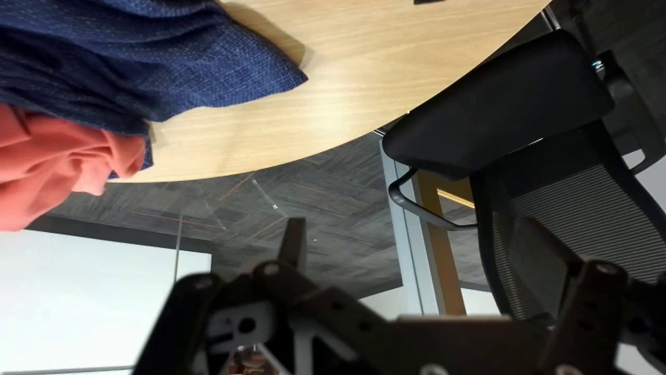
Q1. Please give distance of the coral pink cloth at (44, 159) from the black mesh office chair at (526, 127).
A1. 106.8 centimeters

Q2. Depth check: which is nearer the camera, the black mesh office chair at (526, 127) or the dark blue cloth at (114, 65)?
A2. the dark blue cloth

